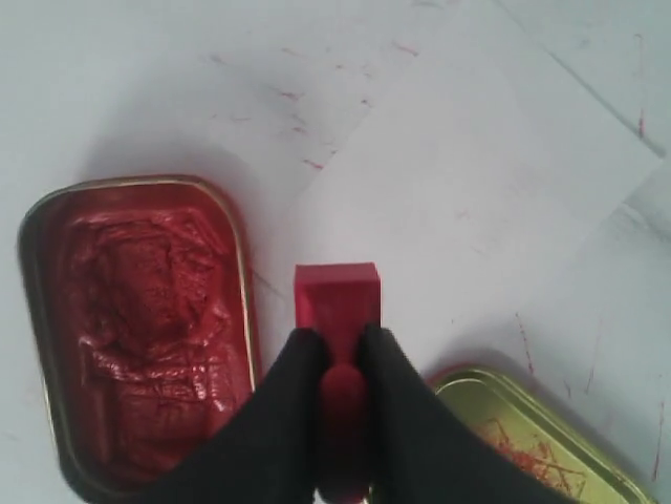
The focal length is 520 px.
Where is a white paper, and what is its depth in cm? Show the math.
Location: (476, 179)
Edge pixels: (361, 125), (532, 286)
Apparent span = √((532 - 361)² + (286 - 125)²) = 235 px
Actual span ≈ 10.0 cm
Depth = focal length · actual span / apparent span = 520 · 10.0 / 235 = 22.1 cm
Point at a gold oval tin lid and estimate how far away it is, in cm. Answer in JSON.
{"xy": [490, 403], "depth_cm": 22.9}
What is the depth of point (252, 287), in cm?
21.4
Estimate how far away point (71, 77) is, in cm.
20.9
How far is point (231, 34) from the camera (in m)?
0.206
